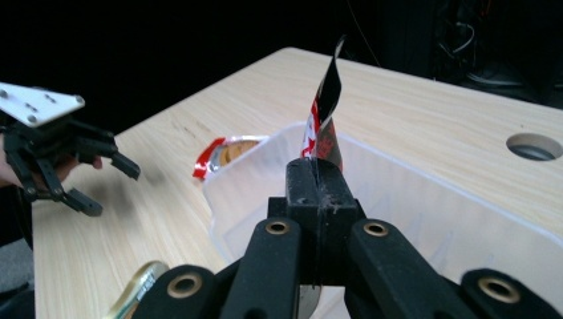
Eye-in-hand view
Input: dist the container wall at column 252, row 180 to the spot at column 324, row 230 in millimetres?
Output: 217
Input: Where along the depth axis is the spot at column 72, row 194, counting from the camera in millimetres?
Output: 315
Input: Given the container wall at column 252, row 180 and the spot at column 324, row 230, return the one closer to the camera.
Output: spot at column 324, row 230
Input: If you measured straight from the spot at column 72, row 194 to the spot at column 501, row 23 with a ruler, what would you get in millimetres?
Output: 1809
